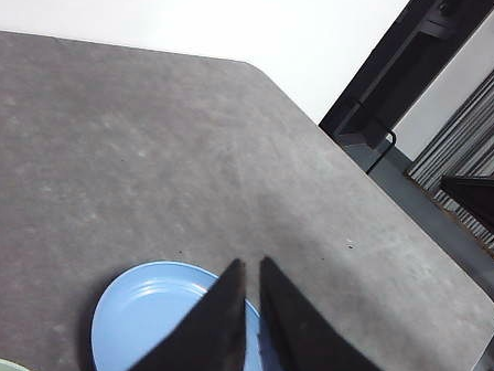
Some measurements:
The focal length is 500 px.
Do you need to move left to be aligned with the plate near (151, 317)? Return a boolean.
True

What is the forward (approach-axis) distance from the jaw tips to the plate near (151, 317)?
30.9 cm

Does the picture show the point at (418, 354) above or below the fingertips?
Below

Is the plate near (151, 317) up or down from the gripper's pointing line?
Down

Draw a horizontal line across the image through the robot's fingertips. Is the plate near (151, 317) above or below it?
Below

